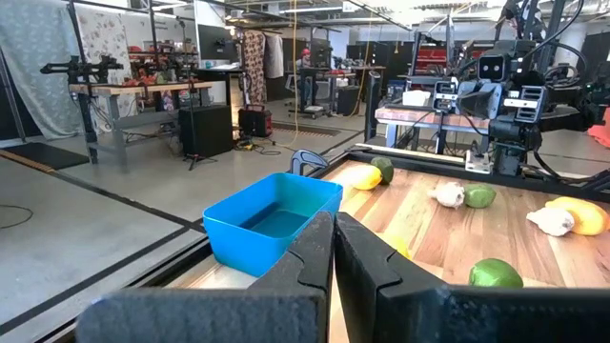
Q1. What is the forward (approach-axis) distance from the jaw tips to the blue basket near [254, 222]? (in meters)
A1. In the gripper's forward direction, the gap from the tips to the blue basket near [254, 222] measures 0.328 m.

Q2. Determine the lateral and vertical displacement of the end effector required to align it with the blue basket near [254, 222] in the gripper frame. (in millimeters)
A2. The in-plane displacement from the gripper axis to the blue basket near [254, 222] amounts to 92 mm to the left and 179 mm down.

